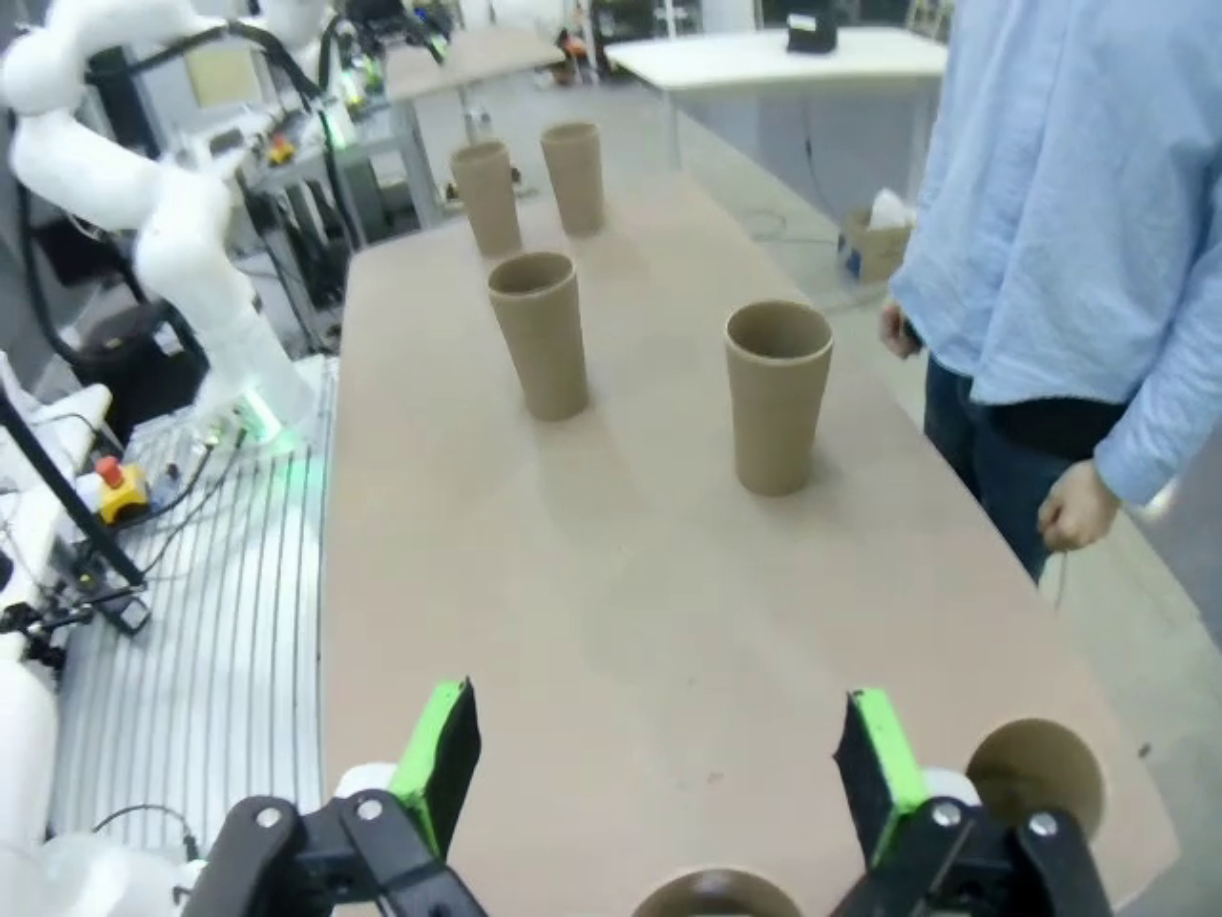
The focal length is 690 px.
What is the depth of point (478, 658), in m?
0.539
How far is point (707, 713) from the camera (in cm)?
48.3
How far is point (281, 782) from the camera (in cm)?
61.9
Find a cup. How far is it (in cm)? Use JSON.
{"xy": [770, 415], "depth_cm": 53.4}
